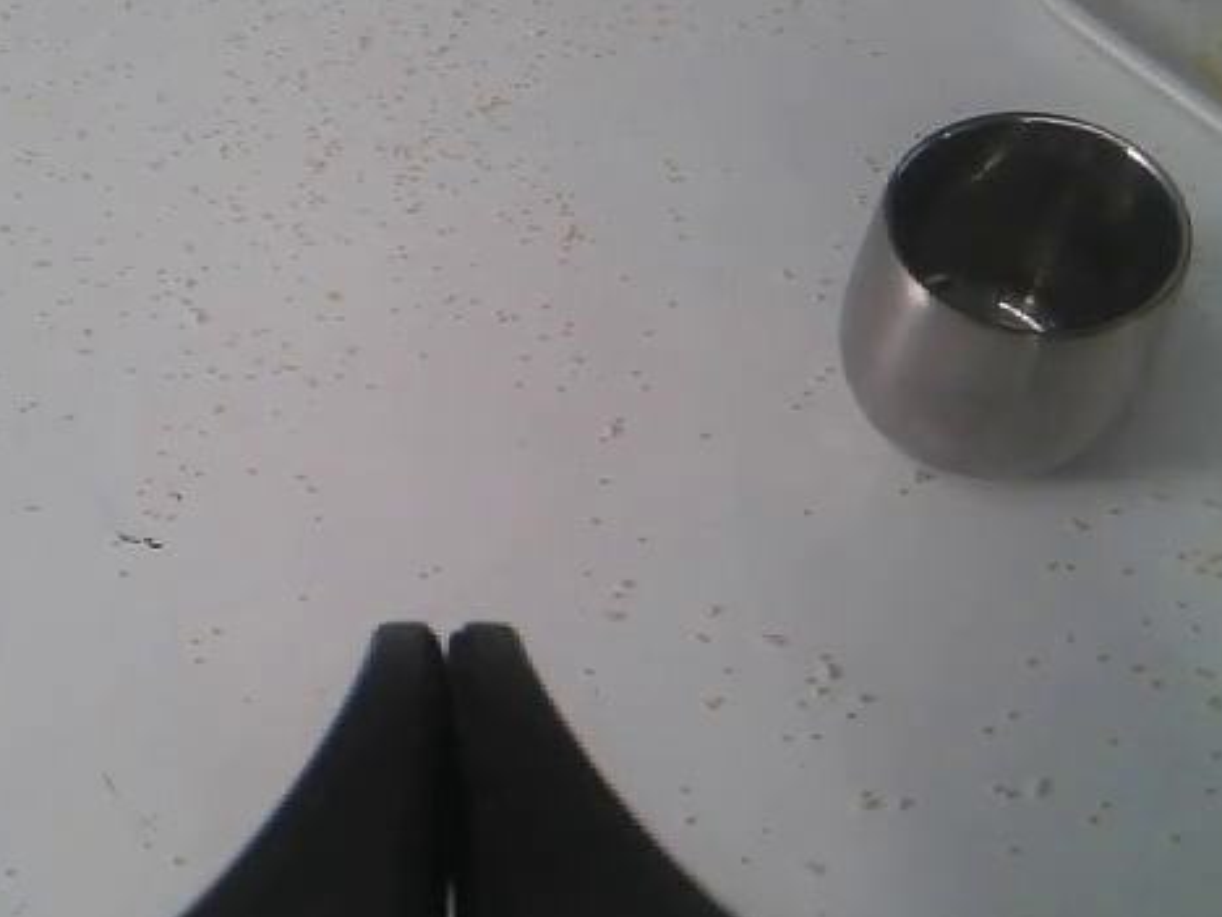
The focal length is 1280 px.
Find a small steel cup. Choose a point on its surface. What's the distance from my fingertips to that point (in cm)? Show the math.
Where the fingertips would meet: at (442, 718), depth ≈ 12.0 cm
Small steel cup: at (1022, 262), depth ≈ 34.1 cm
Forward = object depth - fingertip depth = 34.1 - 12.0 = 22.1 cm
Right of the fingertips ≈ 15.6 cm
Down from the fingertips ≈ -6.2 cm
Total distance = √(forward² + right² + down²) = √(22.1² + 15.6² + (-6.2)²) = 27.8 cm
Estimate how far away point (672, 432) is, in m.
0.37
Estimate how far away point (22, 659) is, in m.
0.36
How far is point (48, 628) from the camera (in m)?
0.36
